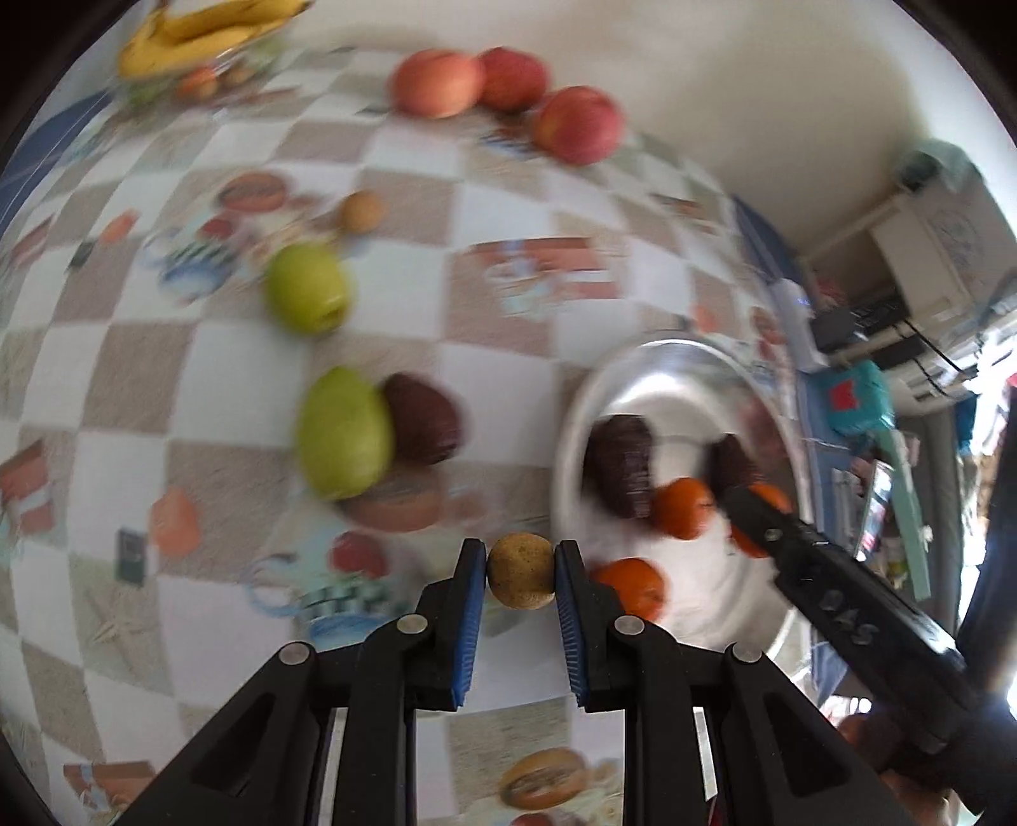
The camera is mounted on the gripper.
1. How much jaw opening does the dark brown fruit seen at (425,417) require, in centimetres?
2.6 cm
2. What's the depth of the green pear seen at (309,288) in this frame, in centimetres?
13.4 cm
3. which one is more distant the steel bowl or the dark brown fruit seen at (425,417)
the steel bowl
